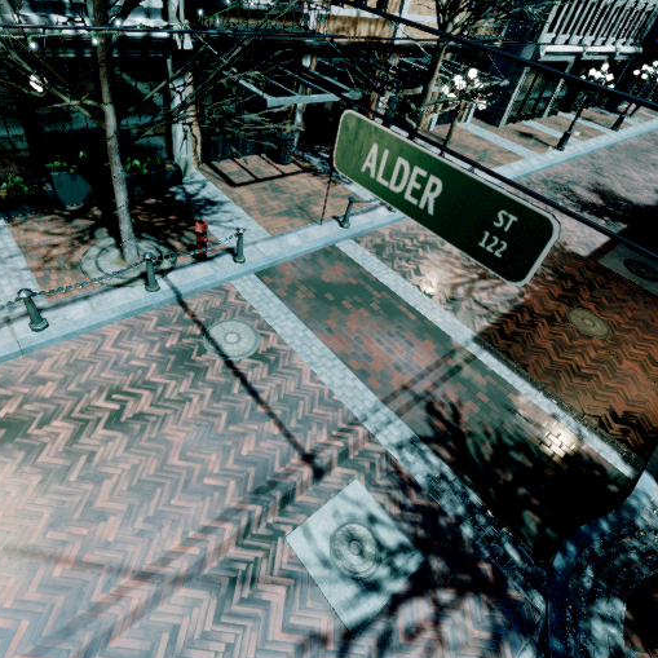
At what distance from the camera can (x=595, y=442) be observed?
7.76 metres

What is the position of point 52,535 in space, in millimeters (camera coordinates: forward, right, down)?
(5131, -3371, 2492)

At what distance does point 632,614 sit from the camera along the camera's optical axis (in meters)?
5.88

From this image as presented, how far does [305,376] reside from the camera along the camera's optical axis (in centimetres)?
753

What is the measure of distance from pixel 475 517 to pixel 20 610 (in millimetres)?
5752

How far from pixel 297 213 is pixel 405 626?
29.9 feet

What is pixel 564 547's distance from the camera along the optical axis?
247 inches

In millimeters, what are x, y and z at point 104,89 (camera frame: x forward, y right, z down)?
(6118, -3536, -3763)

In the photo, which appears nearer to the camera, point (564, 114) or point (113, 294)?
point (113, 294)

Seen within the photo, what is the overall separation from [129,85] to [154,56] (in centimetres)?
91

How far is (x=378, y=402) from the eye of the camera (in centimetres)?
743

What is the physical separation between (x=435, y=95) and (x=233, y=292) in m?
14.2

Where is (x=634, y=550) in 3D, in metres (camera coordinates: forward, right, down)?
(6.40, 4.41, 3.17)

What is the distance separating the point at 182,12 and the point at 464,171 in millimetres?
9668

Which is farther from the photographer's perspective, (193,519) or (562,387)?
(562,387)

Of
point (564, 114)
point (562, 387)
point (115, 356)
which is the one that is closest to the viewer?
point (115, 356)

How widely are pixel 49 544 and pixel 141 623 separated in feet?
4.83

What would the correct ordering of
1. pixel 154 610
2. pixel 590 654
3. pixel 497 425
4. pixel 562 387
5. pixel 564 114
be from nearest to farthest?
1. pixel 154 610
2. pixel 590 654
3. pixel 497 425
4. pixel 562 387
5. pixel 564 114

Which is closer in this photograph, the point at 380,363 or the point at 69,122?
the point at 380,363

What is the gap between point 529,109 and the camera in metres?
21.9

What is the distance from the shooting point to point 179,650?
15.3ft

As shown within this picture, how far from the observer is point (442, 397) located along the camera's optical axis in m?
7.80

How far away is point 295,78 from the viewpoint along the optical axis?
1052 centimetres
